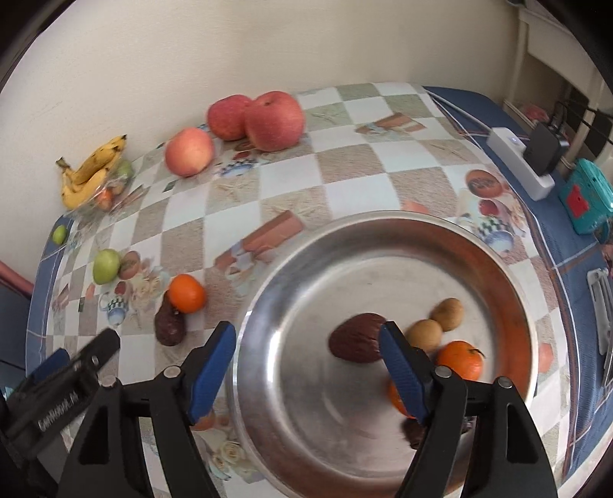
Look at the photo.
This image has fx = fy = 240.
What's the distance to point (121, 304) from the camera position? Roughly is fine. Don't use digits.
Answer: Twenty-three centimetres.
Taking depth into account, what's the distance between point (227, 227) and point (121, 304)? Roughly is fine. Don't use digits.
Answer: Eighteen centimetres.
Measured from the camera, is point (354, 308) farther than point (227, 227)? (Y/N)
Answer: N.
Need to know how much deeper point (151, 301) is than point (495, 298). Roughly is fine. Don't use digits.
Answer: Eight centimetres.
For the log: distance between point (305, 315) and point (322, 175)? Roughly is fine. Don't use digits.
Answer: Fifteen centimetres.
